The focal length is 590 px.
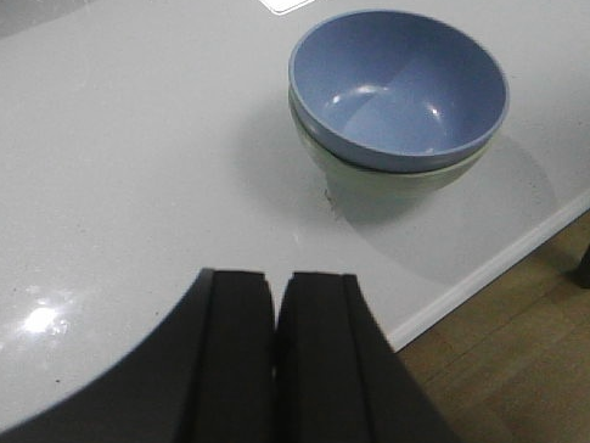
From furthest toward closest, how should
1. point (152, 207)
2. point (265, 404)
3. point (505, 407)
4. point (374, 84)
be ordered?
point (505, 407)
point (374, 84)
point (152, 207)
point (265, 404)

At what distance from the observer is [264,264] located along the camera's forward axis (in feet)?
1.22

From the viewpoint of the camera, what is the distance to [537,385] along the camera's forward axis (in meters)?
1.10

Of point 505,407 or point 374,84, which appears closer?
point 374,84

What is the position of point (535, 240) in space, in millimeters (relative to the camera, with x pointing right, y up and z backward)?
(151, -11, -382)

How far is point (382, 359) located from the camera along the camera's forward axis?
0.09 metres

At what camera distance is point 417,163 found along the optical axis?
1.070ft

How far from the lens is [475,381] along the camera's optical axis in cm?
110.5

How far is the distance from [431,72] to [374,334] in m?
0.35

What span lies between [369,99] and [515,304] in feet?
2.91

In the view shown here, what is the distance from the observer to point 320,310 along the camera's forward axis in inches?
4.05

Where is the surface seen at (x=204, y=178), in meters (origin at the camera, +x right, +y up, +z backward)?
(-0.062, 0.030, -0.407)

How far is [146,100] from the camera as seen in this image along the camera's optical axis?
448 millimetres

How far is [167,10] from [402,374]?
0.49 meters

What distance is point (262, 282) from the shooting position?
112mm

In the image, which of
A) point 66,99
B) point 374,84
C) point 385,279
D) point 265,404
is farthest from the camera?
point 66,99

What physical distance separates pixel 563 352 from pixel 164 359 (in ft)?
3.90

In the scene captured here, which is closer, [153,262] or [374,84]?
[153,262]

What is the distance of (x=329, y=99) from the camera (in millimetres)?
406

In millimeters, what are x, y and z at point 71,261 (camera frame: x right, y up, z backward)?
(-139, -24, -372)

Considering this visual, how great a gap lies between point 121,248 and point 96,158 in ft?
0.26

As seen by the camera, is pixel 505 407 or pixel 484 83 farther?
pixel 505 407

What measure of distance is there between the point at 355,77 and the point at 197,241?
6.32 inches
